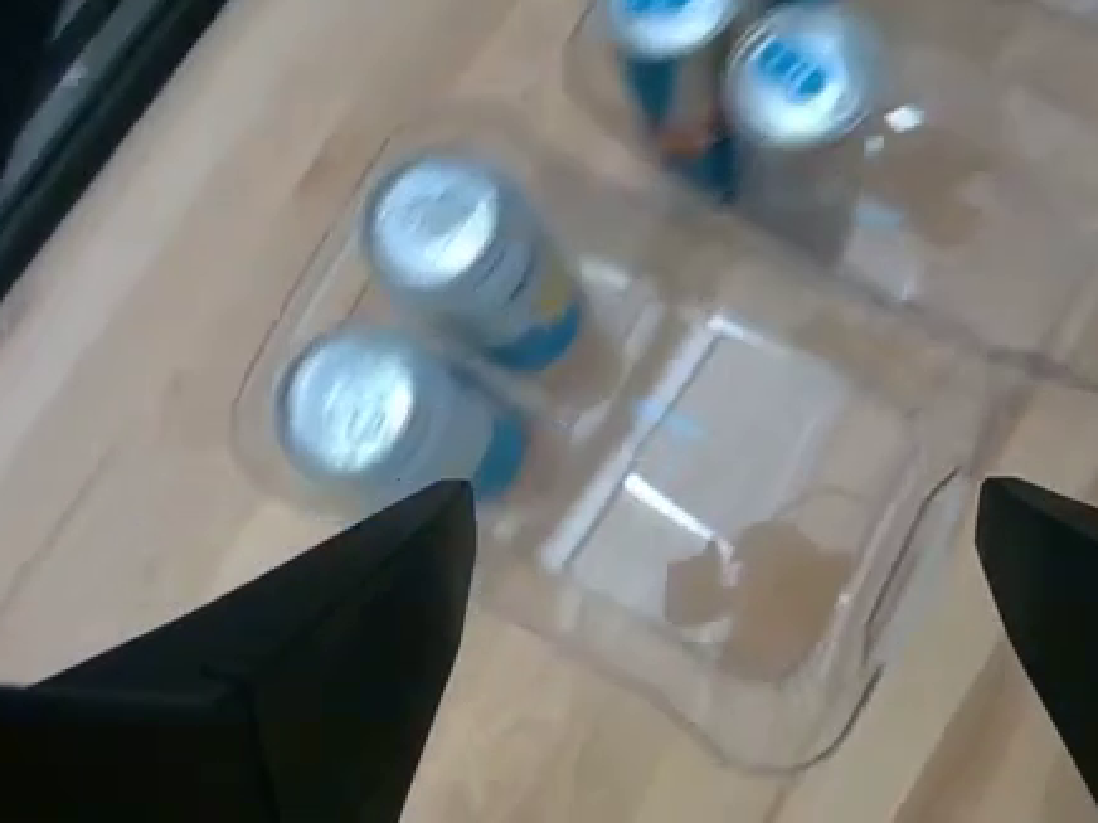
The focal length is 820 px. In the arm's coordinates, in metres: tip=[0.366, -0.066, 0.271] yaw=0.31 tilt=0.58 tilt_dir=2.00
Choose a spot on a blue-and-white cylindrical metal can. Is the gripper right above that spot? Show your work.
Blue-and-white cylindrical metal can: pixel (394, 429)
Spot straight below the gripper: (721, 549)
Error right in the picture ≈ -0.111 m
Error up in the picture ≈ 0.039 m
Picture right, in the arm's axes = (cos(yaw), sin(yaw)) = (cos(0.31), sin(0.31)) = (0.952, 0.305)
Picture up, in the arm's axes = (-sin(yaw), cos(yaw)) = (-0.305, 0.952)
Move = error right * picture right + error up * picture up = -0.111 * (0.952, 0.305) + 0.039 * (-0.305, 0.952) = (-0.118, 0.003) m
New position = tip + move = (0.366, -0.066) + (-0.118, 0.003) = (0.248, -0.063) m
Distance to move = sqrt((-0.118)^2 + 0.003^2) = 0.118 m
Lined up (within 0.02 m)? 0.118 >= 0.02, so no
